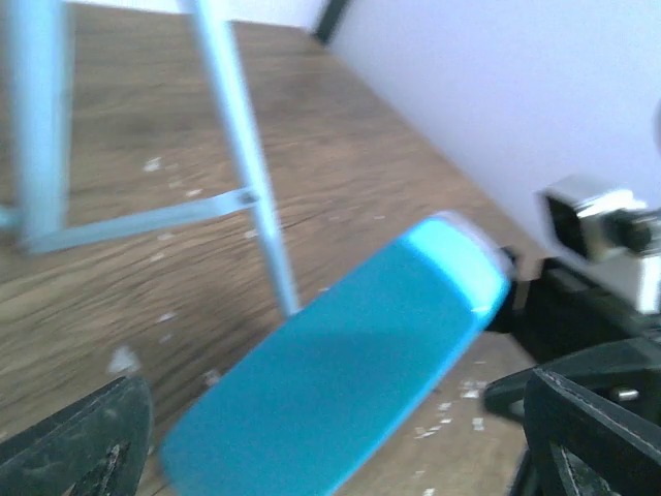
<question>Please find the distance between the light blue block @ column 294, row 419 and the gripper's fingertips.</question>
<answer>The straight-line distance between the gripper tips and the light blue block @ column 294, row 419 is 2.6 inches.</answer>
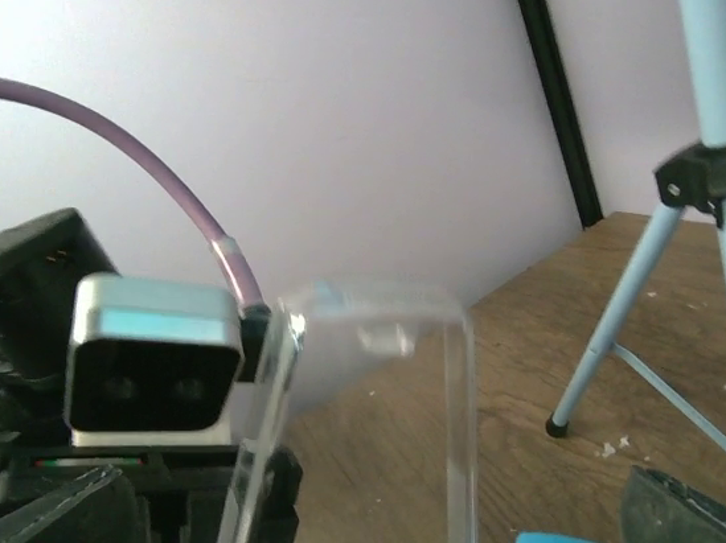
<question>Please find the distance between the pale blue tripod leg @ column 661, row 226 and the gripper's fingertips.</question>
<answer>The straight-line distance between the gripper tips and the pale blue tripod leg @ column 661, row 226 is 9.6 inches.</answer>
